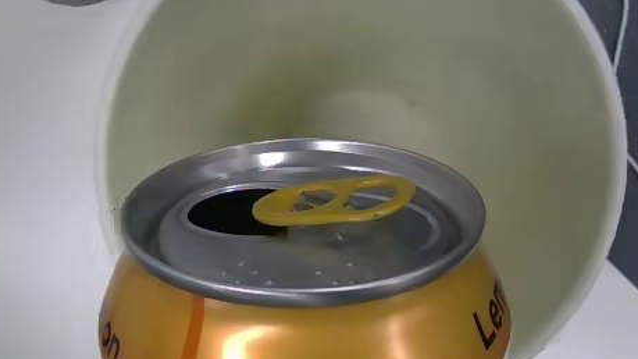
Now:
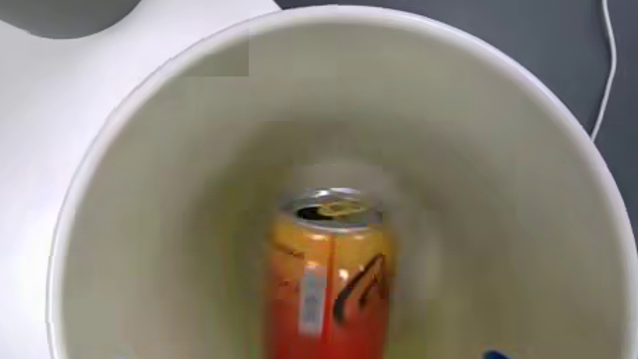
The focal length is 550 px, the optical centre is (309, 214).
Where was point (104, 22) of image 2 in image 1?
out of view
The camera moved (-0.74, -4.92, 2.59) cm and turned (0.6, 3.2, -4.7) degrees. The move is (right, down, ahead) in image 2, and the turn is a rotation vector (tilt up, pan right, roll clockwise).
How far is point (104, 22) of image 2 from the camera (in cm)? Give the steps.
In image 1: out of view, so can't triangulate
Depth by eye ≈ 42.9 cm
